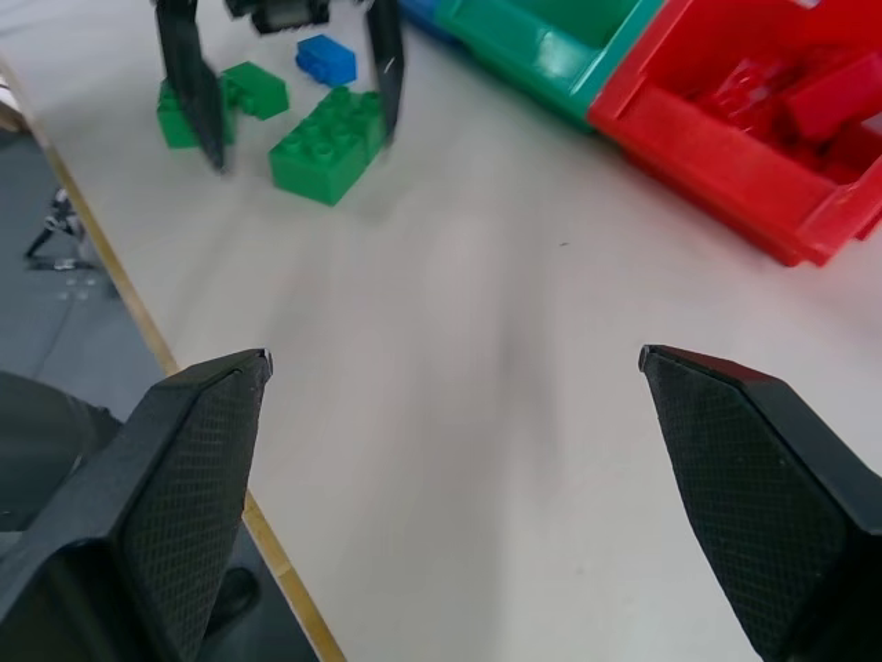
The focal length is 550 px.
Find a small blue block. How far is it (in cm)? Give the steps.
Position in the image: (327, 58)
Edges: (297, 44), (355, 78)
Size in pixels = √((355 - 297)² + (78 - 44)²) = 67 px
True size ≈ 3.6 cm
Distance from the camera = focal length · true size / size in pixels = 550 · 3.6 / 67 = 29.6 cm
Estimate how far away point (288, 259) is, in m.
0.22
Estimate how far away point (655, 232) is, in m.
0.24
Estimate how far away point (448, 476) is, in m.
0.17
